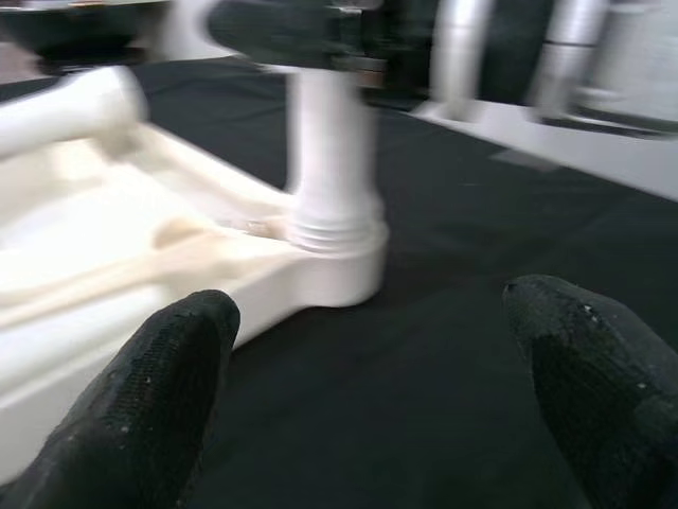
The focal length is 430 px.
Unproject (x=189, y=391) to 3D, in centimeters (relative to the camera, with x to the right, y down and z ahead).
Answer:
(-2.5, 2.2, 7.2)

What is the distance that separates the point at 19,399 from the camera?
0.437 feet

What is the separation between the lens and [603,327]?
0.070 m

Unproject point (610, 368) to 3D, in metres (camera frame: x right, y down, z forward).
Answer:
(0.042, 0.017, 0.066)

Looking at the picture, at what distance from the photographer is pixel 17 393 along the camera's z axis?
136mm

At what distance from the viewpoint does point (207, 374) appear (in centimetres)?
7.8

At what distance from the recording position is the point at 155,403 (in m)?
0.064

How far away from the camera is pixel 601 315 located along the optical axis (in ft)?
0.235

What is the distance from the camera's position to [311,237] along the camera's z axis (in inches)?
8.46

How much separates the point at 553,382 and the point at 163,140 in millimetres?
343

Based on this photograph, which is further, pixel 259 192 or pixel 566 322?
pixel 259 192

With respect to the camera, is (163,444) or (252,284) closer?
(163,444)

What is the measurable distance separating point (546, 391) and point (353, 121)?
135 mm

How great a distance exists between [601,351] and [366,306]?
6.50 inches

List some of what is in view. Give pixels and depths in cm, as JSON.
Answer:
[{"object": "corner socket", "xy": [334, 271], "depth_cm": 22.0}]

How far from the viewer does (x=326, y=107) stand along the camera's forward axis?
17.5 cm

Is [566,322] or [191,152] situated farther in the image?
[191,152]
